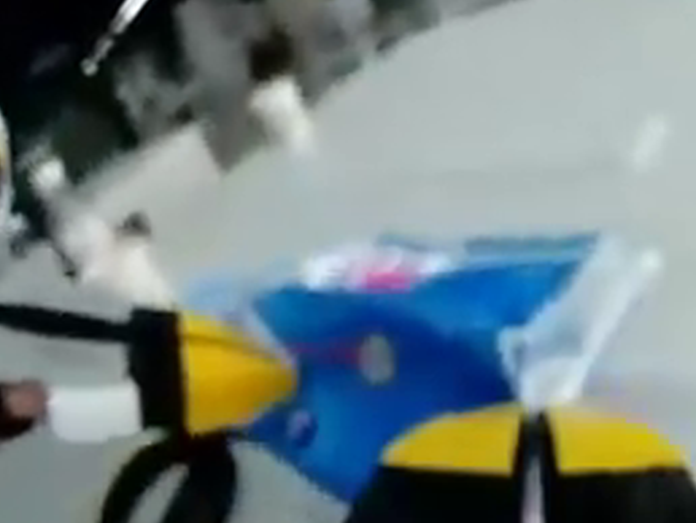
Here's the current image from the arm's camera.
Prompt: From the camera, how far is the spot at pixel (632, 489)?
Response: 7.7 centimeters

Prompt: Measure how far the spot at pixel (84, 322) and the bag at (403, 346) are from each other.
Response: 12.3 centimeters

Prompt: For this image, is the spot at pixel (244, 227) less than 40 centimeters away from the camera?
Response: no

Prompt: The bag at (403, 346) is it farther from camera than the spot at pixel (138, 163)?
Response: no

